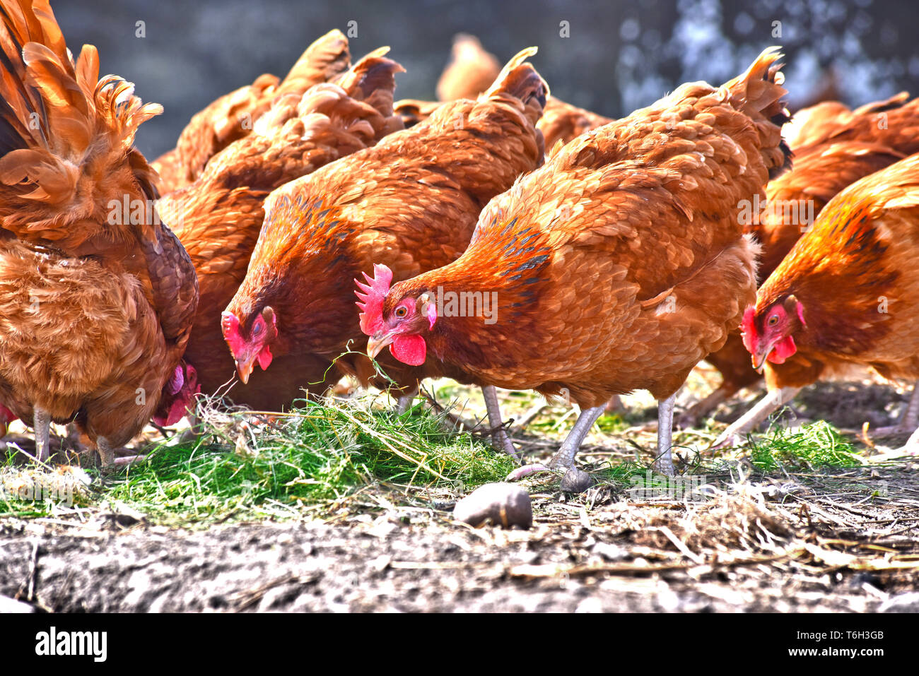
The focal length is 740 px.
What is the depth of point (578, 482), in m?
2.74
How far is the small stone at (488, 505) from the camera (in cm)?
229.7
